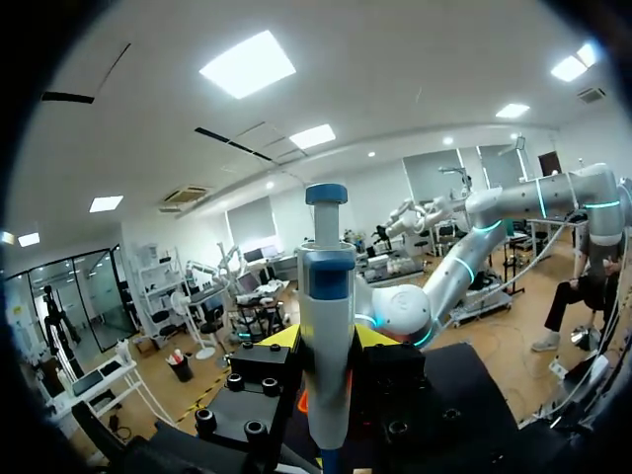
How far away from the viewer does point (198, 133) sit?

1.71 m

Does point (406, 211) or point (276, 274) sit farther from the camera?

point (276, 274)

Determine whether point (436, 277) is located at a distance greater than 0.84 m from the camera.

no

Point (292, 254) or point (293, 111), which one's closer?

point (293, 111)

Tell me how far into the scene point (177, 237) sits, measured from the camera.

4.27 m

